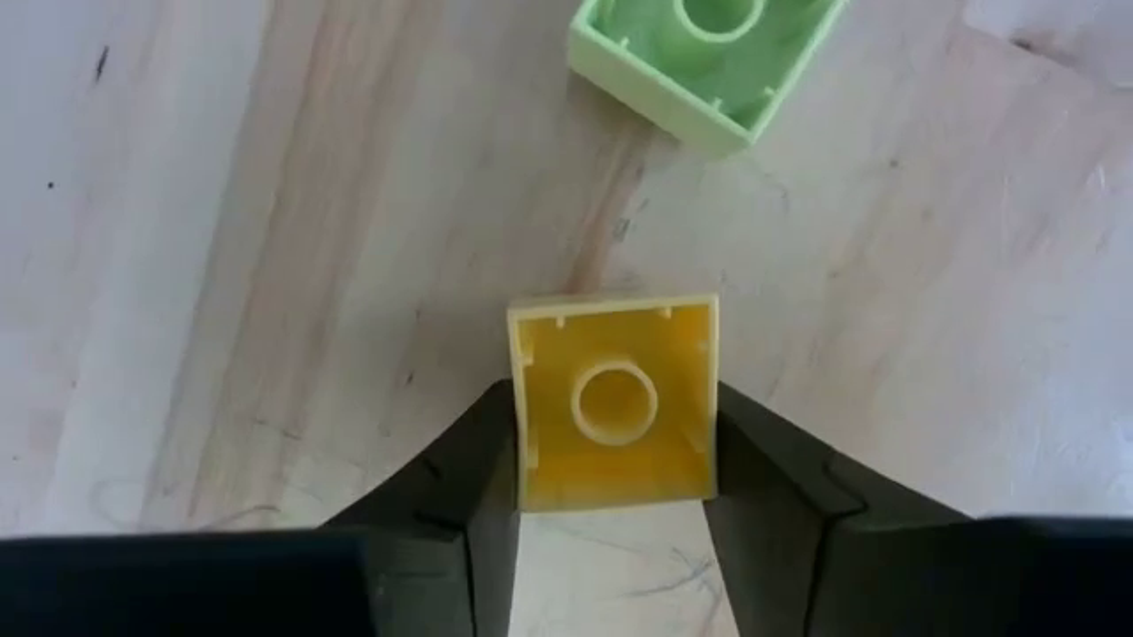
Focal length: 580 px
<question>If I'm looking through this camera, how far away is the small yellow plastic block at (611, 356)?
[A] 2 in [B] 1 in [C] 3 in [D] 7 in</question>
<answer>C</answer>
